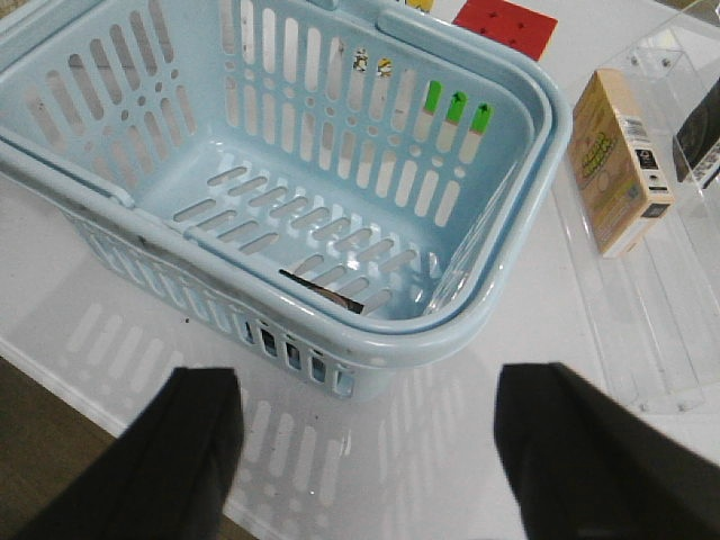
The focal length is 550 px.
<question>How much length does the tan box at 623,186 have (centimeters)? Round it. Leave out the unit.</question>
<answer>16</answer>
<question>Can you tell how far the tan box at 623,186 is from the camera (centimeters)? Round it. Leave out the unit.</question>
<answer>47</answer>
